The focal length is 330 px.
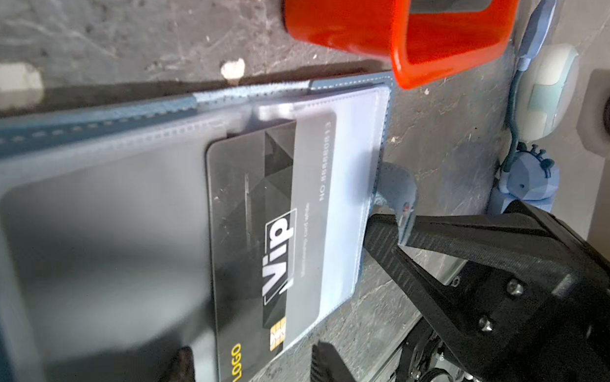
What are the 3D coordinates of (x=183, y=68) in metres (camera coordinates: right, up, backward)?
(-0.030, 0.028, -0.076)

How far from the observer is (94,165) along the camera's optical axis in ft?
0.190

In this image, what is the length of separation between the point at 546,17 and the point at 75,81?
14.26 inches

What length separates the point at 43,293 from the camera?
5.6 centimetres

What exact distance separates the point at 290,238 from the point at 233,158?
0.041 m

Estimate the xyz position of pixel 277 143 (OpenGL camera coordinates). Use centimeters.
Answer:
(-0.9, 1.3, -9.9)

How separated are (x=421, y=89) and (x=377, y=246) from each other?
3.33 inches

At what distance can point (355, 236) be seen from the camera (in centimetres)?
16.1

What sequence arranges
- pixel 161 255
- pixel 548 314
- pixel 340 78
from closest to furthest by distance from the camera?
pixel 161 255, pixel 340 78, pixel 548 314

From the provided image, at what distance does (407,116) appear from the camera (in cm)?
18.9

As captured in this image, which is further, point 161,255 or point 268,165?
point 268,165

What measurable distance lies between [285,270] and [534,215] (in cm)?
14.2

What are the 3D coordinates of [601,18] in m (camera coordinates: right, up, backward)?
(0.400, 0.222, -0.512)

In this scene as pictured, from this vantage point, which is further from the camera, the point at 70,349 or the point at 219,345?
the point at 219,345

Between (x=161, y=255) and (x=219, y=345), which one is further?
(x=219, y=345)

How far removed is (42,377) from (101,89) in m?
0.056

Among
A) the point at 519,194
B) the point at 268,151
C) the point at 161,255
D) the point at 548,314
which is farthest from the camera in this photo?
the point at 519,194

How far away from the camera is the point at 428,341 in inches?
13.73

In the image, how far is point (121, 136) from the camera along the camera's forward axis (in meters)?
0.061

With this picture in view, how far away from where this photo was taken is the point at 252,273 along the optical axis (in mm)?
105

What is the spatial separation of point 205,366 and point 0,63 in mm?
91

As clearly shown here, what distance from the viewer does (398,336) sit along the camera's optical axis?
0.302m

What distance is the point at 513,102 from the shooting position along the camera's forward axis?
14.99 inches
